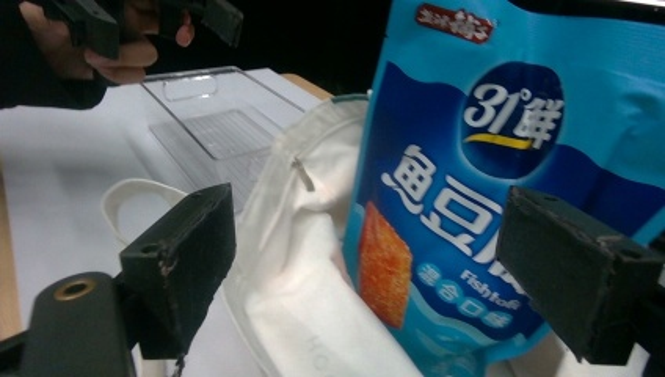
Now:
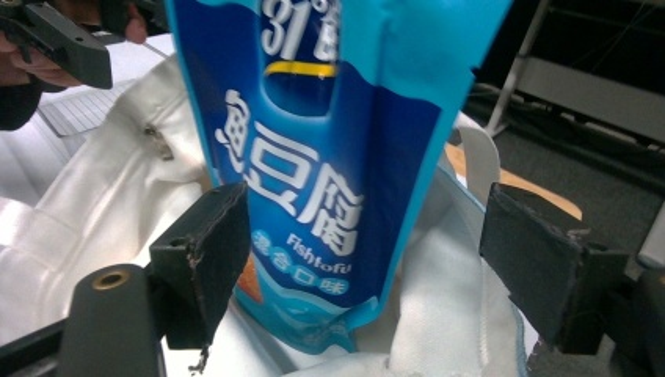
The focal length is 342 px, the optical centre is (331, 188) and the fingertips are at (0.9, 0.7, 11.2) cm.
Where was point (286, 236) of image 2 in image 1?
[459, 271]
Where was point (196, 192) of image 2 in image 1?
[329, 222]
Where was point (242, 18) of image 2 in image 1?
[449, 95]
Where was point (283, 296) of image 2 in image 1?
[437, 323]
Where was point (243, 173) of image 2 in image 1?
[421, 214]
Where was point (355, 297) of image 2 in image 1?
[510, 332]
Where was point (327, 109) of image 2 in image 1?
[521, 175]
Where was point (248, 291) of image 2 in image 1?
[383, 315]
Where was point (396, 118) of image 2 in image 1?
[611, 194]
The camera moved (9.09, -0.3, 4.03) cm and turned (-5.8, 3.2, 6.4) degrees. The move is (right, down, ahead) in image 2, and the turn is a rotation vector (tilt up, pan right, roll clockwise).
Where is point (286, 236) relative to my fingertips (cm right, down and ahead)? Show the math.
In image 1: (459, 271)
Lens distortion: small
Corrected for the turn = (459, 271) rotated by (5.8, -3.2, -6.4) degrees = (442, 221)
Shift in x = 442 - 286 = 156 px
Pixels from centre = 442 - 331 = 111 px
Depth = (focal length × move right - pixels from centre × move ahead) / shift = (342 × 9.09 - 111 × 4.03) / 156 = (3108.78 - 447.33) / 156 = 2661.45 / 156 = 17.1 cm
Right of the camera = (x - centre x) × depth / focal length = (286 - 331) × 17.1 / 342 = -2.3 cm
Down from the camera = (y - centre y) × depth / focal length = (236 - 188) × 17.1 / 342 = 2.4 cm
From the fingertips = (right, down, depth) - fingertips = (-2.3, 2.4, 17.1) - (0.9, 0.7, 11.2) = (-3.2, 1.7, 5.9) cm
Is that point where the fingertips would close? no
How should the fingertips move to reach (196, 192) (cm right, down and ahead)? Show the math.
In image 1: (329, 222)
Lens distortion: small
Corrected for the turn = (329, 222) rotated by (5.8, -3.2, -6.4) degrees = (312, 188)
Shift in x = 312 - 196 = 116 px
Pixels from centre = 312 - 331 = -19 px
Depth = (focal length × move right - pixels from centre × move ahead) / shift = (342 × 9.09 - (-19) × 4.03) / 116 = (3108.78 - (-76.57)) / 116 = 3185.35 / 116 = 27.5 cm
Right of the camera = (x - centre x) × depth / focal length = (196 - 331) × 27.5 / 342 = -10.9 cm
Down from the camera = (y - centre y) × depth / focal length = (192 - 188) × 27.5 / 342 = 0.3 cm
From the fingertips = (right, down, depth) - fingertips = (-10.9, 0.3, 27.5) - (0.9, 0.7, 11.2) = (-11.8, -0.4, 16.3) cm
Is that point where the fingertips would close? no
